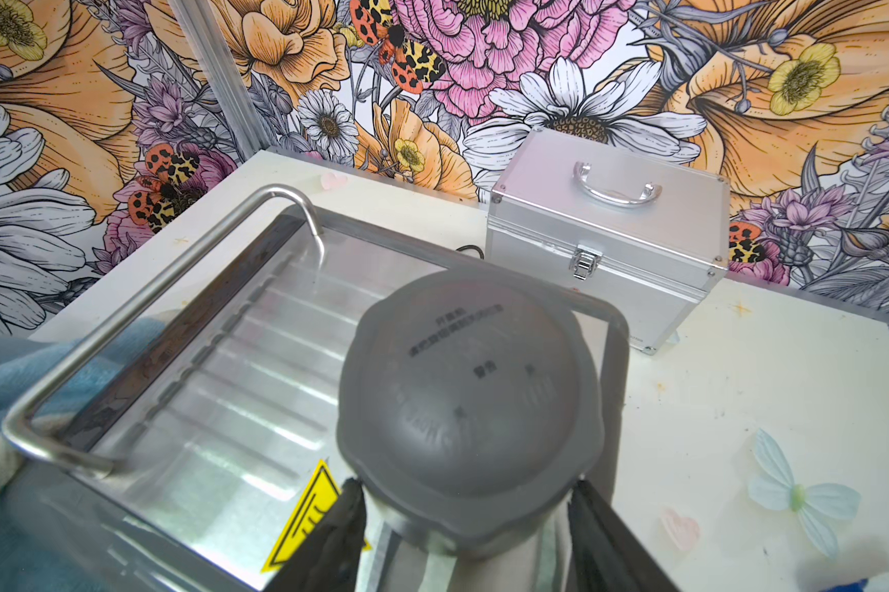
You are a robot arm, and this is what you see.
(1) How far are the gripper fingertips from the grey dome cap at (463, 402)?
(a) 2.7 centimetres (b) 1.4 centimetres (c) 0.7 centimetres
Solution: (a)
